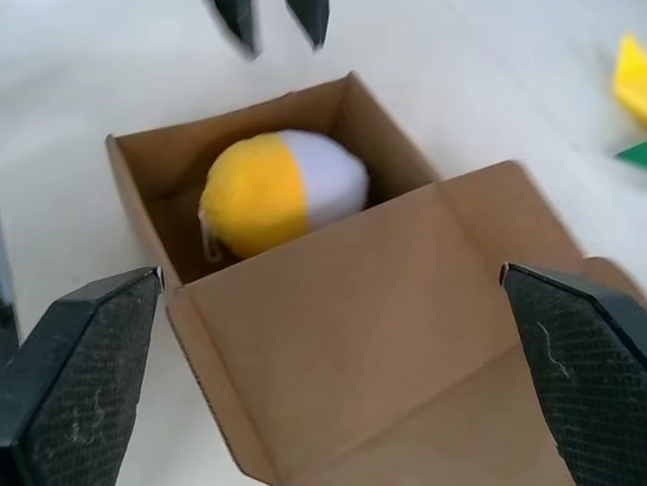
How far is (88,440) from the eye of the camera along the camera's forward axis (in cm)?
6.7

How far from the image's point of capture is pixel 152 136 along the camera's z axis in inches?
9.30

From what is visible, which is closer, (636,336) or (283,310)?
(636,336)

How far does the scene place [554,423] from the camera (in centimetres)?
8.4

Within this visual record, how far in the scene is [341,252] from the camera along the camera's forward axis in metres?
0.220

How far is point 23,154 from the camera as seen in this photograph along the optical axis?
11.65 inches

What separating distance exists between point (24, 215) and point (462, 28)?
1.249ft

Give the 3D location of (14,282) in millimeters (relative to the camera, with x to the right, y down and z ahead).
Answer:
(-161, 21, 254)

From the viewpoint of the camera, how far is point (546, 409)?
0.285 feet

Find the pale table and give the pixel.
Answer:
(83, 53)

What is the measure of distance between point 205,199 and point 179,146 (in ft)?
0.108

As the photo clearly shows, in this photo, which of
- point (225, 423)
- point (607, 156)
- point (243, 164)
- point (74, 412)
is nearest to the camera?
point (74, 412)

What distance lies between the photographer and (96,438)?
70 millimetres

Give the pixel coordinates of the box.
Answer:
(346, 354)

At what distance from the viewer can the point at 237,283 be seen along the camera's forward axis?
20.1 cm

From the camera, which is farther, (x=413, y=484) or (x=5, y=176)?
(x=5, y=176)

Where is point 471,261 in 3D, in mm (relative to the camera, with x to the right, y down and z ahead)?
(68, 8, 231)

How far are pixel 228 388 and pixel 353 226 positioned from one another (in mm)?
90

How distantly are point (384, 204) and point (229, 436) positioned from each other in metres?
0.123
